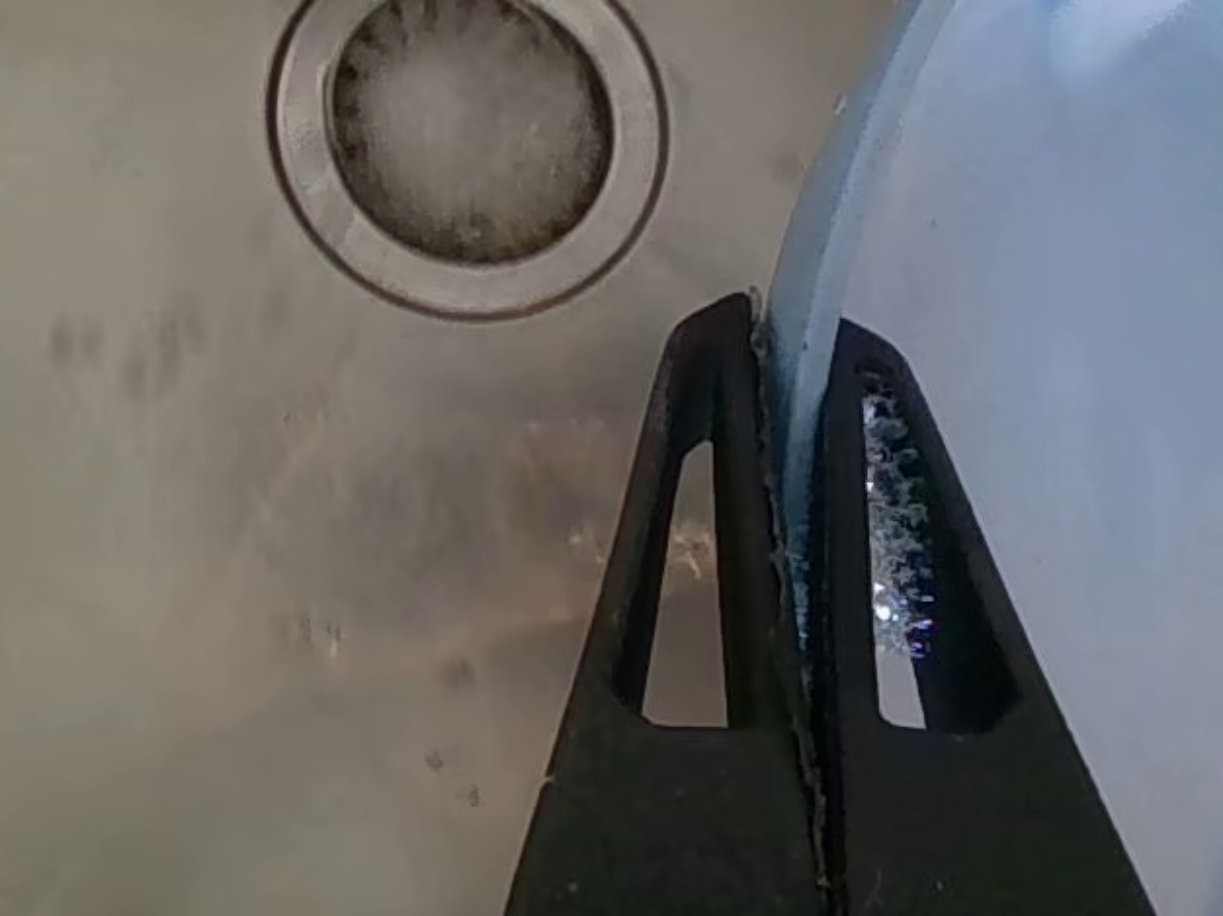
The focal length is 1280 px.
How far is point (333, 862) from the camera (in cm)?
33.2
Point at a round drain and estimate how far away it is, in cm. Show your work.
Position in the image: (463, 88)
Edges: (274, 124), (663, 124)
Size in the image = 663 - 274 = 389 px
Physical size ≈ 10.7 cm
Depth = focal length · physical size / size in the image = 1280 · 10.7 / 389 = 35.2 cm
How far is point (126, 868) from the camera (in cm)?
31.7
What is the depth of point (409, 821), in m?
0.338
